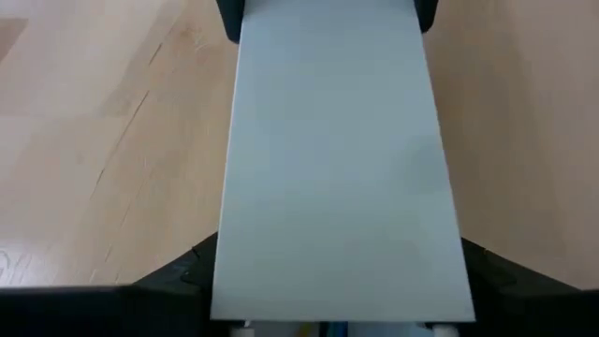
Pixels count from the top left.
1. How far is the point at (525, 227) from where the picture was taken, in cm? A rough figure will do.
11 cm
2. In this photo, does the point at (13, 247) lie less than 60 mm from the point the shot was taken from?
nope
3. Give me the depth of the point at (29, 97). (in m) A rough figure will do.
0.17 m
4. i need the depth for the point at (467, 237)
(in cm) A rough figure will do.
11 cm
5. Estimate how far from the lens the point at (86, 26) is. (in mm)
188 mm
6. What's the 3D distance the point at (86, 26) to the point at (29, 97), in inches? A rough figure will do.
2 in
